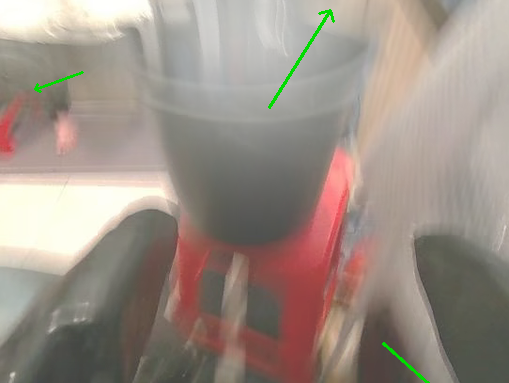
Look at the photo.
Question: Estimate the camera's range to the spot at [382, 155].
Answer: 0.417 meters

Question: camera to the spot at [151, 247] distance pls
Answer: 0.079 meters

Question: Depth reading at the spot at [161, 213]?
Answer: 0.097 meters

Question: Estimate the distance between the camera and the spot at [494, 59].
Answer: 0.268 meters

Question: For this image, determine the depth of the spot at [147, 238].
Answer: 0.079 meters

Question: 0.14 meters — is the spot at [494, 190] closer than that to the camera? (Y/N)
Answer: N

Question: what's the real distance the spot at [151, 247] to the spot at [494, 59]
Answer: 0.289 meters

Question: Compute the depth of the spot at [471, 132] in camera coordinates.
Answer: 0.280 meters

